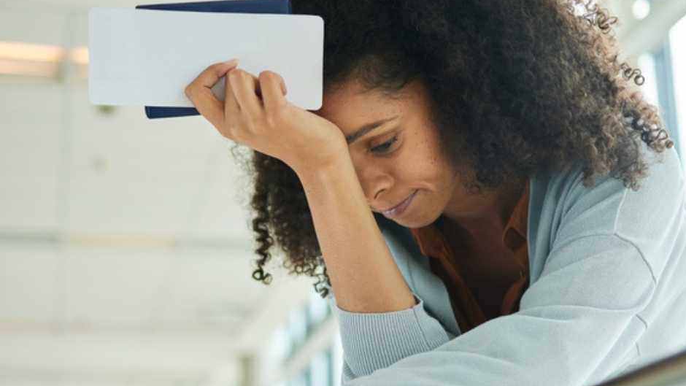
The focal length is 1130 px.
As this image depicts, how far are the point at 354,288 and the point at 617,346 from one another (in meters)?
0.28

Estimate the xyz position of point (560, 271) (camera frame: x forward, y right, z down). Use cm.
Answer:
(99, 19, 7)

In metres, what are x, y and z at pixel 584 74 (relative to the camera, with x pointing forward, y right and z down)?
(1.33, 0.28, -0.14)

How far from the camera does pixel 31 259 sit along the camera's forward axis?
846 centimetres

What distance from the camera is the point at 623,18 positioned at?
15.6 ft

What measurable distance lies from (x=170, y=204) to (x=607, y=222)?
21.5 feet

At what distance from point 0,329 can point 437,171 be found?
952 centimetres

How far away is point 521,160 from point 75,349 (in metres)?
10.1

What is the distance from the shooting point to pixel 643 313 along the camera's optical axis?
105cm

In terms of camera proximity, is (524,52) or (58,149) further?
(58,149)

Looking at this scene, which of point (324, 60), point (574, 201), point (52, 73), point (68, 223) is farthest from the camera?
point (68, 223)

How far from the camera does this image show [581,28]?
138cm

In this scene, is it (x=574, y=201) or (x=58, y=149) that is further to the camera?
(x=58, y=149)

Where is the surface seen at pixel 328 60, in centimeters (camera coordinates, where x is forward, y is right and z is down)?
(137, -2, -16)

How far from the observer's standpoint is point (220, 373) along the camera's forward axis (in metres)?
11.7

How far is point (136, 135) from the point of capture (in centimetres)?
648

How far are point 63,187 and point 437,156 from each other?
20.2 ft

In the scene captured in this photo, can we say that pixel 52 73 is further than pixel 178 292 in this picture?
No

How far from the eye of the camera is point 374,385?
2.85 feet

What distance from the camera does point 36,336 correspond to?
1043 centimetres

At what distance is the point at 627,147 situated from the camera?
1177 millimetres

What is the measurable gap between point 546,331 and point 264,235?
791 mm

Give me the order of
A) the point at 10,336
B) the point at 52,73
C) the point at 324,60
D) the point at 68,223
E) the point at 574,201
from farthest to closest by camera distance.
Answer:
1. the point at 10,336
2. the point at 68,223
3. the point at 52,73
4. the point at 324,60
5. the point at 574,201
